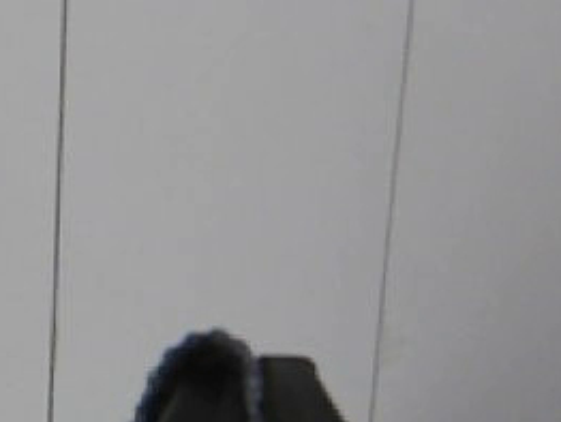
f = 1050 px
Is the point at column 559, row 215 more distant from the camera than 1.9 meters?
No.
